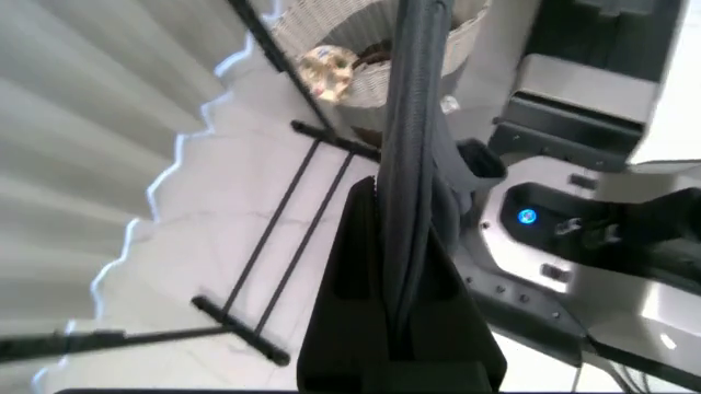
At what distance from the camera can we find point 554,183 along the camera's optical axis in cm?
38.5

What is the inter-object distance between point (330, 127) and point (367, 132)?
0.167m

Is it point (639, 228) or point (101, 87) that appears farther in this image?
point (101, 87)

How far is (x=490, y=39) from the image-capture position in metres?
1.254

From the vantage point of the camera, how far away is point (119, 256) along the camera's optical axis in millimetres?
1362

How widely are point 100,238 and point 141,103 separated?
512 mm

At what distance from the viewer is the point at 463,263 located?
0.394 meters

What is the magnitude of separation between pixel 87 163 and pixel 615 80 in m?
1.393

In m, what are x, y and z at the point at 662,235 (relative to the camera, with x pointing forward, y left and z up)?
(0.292, -0.261, -0.031)

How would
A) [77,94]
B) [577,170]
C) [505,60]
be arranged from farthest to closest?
1. [505,60]
2. [77,94]
3. [577,170]

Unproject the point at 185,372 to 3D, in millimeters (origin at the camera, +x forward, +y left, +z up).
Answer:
(1170, 537, -578)

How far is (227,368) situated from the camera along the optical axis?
1.140 m

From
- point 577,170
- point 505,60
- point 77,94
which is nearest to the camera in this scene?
point 577,170

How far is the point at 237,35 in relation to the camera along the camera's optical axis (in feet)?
4.771

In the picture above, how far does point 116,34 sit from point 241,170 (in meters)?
0.567

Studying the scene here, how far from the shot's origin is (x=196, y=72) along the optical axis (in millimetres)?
1338

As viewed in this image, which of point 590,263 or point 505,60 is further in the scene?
point 505,60

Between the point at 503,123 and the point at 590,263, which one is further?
the point at 503,123

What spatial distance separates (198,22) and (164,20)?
0.140 m

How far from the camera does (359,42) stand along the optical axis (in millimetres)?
1130

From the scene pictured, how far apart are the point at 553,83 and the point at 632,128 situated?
94 millimetres

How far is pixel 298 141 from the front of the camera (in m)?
1.323

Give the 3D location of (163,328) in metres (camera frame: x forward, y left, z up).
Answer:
(1.238, 0.644, -0.457)
